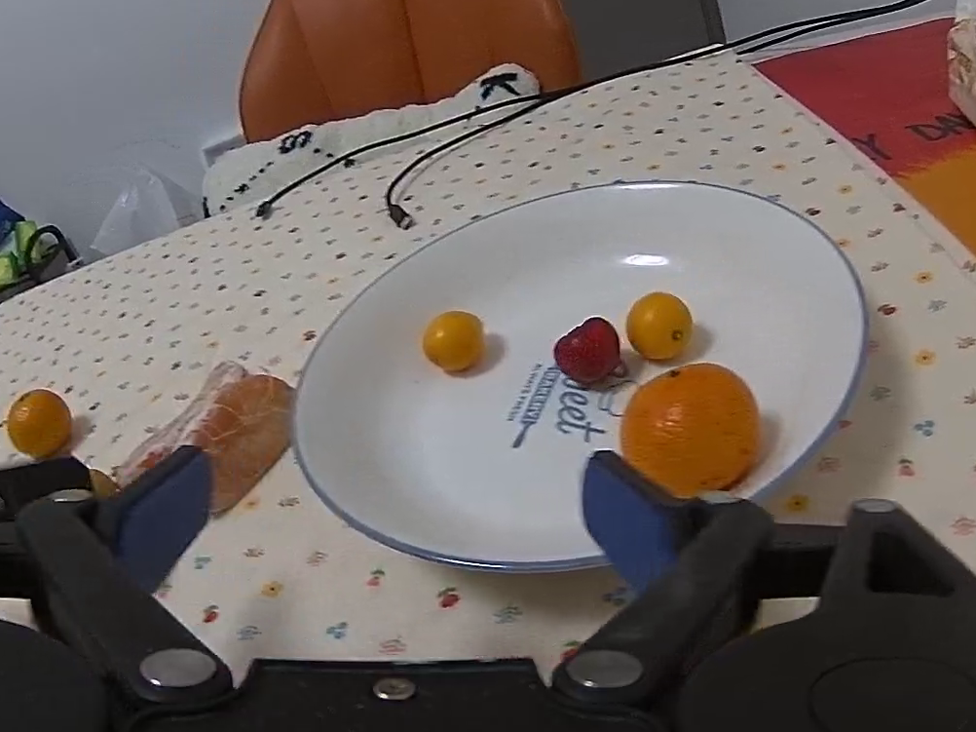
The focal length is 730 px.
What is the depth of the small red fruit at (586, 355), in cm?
27.2
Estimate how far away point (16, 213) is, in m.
1.916
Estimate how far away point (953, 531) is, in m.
0.157
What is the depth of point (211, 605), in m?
0.243
